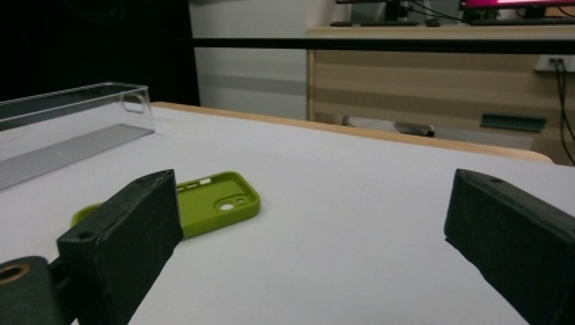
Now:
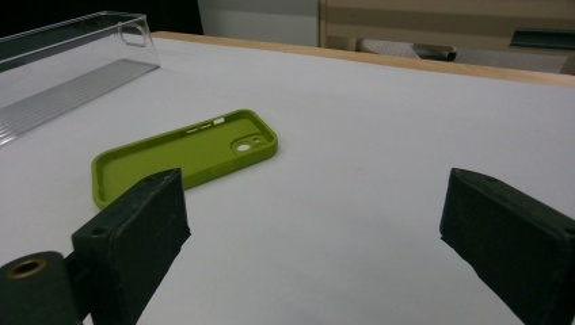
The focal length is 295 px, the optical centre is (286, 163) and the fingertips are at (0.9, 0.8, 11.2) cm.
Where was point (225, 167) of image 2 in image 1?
[207, 224]
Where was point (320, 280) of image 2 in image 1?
out of view
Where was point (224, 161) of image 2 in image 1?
[206, 219]
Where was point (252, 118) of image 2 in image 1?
[238, 180]
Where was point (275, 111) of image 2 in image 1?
[260, 174]
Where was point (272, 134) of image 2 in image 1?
[255, 195]
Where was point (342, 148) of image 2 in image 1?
[323, 209]
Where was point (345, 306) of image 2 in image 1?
out of view
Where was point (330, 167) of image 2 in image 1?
[310, 227]
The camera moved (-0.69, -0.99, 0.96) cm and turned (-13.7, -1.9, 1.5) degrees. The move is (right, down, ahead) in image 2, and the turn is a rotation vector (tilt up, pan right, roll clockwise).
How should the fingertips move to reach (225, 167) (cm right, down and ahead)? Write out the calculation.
Match in image 1: (207, 224)
Lens distortion: small, but the parallax is too slight for a reliable depth
Estimated depth ≈ 24.5 cm
Right of the camera = (x - centre x) * depth / focal length = (225 - 286) * 24.5 / 295 = -5.1 cm
Down from the camera = (y - centre y) * depth / focal length = (167 - 163) * 24.5 / 295 = 0.3 cm
From the fingertips = (right, down, depth) - fingertips = (-5.1, 0.3, 24.5) - (0.9, 0.8, 11.2) = (-6.0, -0.5, 13.3) cm
Between the fingers? no
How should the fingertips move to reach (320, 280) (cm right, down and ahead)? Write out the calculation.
Match in image 1: out of view, so can't triangulate
Estimated depth ≈ 17.0 cm
Right of the camera = (x - centre x) * depth / focal length = (320 - 286) * 17.0 / 295 = 2.0 cm
Down from the camera = (y - centre y) * depth / focal length = (280 - 163) * 17.0 / 295 = 6.7 cm
From the fingertips = (right, down, depth) - fingertips = (2.0, 6.7, 17.0) - (0.9, 0.8, 11.2) = (1.1, 5.9, 5.8) cm
Between the fingers? no
